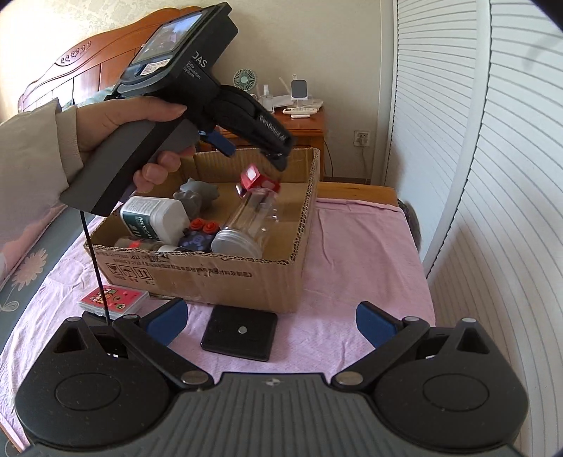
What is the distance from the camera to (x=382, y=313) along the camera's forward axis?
0.352ft

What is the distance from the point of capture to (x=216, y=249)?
0.27m

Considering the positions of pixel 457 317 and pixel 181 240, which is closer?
pixel 181 240

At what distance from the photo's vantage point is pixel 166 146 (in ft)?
0.61

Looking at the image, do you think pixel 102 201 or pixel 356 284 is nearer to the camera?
pixel 102 201

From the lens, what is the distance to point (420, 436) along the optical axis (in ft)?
0.11

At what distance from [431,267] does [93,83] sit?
1.73 metres

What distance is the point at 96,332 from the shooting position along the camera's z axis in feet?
0.24

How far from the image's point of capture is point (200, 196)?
0.36 meters

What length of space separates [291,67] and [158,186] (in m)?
0.99

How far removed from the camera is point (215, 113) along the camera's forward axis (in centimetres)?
18.5

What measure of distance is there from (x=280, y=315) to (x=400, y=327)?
17.9 cm

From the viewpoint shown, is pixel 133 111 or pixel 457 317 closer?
pixel 133 111

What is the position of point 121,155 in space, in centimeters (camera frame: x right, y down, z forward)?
(-10.7, -6.1, 15.7)

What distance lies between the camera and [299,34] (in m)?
0.91

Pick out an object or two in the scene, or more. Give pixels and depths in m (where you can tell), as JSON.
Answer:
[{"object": "pink cloth", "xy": [352, 264], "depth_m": 0.303}, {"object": "box", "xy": [211, 271], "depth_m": 0.229}, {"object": "white bottle", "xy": [155, 218], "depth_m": 0.278}, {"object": "clear jar", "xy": [250, 218]}, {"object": "red card case", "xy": [113, 299], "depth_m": 0.265}, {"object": "train", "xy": [257, 179], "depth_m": 0.333}]

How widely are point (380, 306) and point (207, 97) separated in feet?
0.82

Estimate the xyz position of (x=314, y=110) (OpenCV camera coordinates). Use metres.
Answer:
(0.165, -0.514, 0.931)
